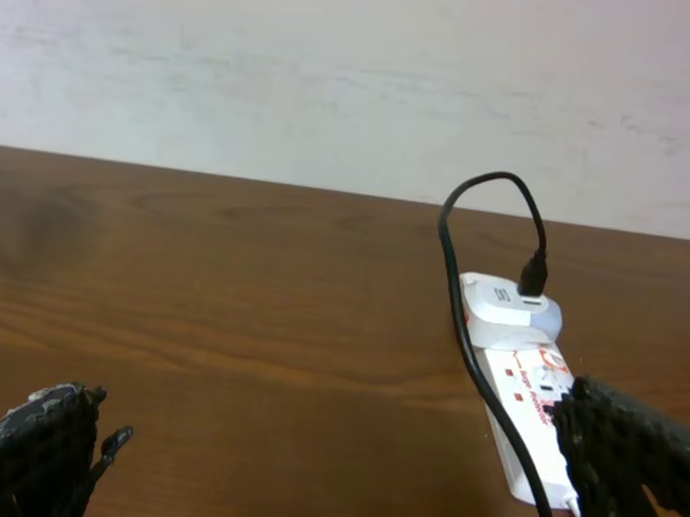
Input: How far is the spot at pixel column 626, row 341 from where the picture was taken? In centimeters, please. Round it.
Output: Around 42 cm.
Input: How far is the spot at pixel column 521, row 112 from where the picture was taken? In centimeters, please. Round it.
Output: Around 57 cm.
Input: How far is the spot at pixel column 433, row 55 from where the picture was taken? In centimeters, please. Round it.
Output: Around 54 cm.
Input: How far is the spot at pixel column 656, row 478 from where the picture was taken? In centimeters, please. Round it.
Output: Around 7 cm.
